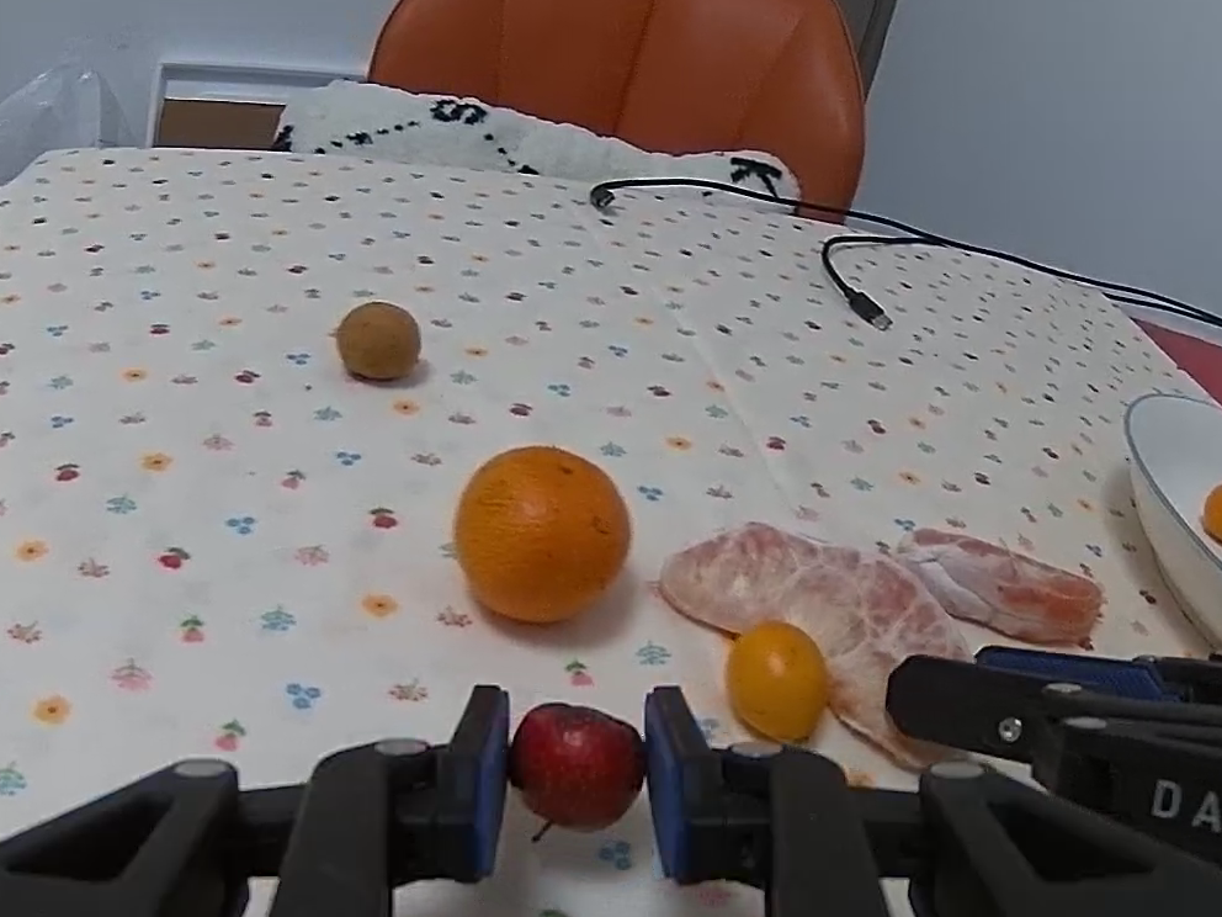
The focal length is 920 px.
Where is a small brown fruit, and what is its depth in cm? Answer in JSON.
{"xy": [377, 337], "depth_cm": 28.2}
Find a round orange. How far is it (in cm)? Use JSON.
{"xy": [541, 520], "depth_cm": 20.1}
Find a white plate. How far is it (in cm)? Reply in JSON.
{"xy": [1184, 443], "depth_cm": 34.9}
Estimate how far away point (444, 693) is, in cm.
19.7
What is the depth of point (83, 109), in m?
1.235
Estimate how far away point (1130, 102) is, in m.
1.061
